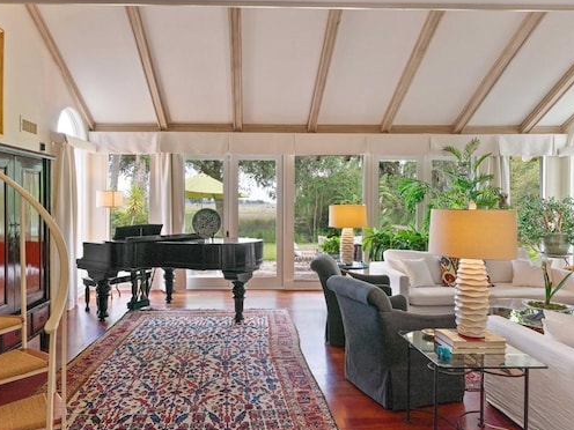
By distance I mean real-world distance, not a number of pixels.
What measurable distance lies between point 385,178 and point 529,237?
2351mm

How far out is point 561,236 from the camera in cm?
706

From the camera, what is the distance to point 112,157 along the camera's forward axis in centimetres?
740

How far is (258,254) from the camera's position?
544cm

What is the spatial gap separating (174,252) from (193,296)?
6.55 feet

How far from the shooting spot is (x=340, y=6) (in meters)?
3.07

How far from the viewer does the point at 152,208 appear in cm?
725

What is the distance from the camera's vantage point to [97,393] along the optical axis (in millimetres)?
3410

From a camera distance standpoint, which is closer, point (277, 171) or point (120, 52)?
point (120, 52)

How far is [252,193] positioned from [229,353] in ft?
12.1

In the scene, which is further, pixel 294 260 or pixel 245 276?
pixel 294 260

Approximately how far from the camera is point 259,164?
7696 mm

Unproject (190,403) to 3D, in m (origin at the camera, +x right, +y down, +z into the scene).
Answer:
(-0.68, 1.33, 3.29)

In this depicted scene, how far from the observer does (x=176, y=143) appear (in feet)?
23.8

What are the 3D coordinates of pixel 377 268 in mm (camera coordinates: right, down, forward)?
(1108, 660, 5829)

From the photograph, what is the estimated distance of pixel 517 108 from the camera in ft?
24.2

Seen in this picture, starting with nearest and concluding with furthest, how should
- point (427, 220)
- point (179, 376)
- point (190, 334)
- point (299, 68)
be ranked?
point (179, 376) → point (190, 334) → point (299, 68) → point (427, 220)

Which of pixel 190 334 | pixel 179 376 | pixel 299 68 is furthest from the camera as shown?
pixel 299 68

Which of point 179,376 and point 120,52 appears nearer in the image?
point 179,376

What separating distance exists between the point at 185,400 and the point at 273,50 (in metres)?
4.37

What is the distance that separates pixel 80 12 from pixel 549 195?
754 centimetres

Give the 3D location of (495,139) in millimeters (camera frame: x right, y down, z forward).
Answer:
(3340, -1217, 7705)

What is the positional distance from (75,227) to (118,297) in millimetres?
1339
